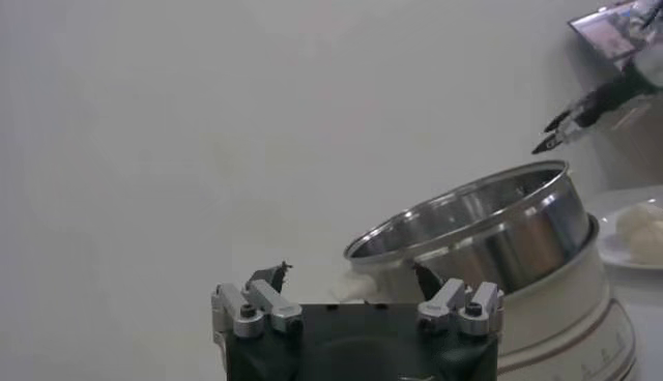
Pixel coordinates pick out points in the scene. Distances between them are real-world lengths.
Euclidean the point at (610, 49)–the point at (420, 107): 609 mm
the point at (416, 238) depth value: 558 mm
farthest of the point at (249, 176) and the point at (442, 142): the point at (442, 142)
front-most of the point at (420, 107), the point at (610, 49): the point at (420, 107)
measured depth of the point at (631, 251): 562 mm
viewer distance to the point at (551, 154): 914 mm
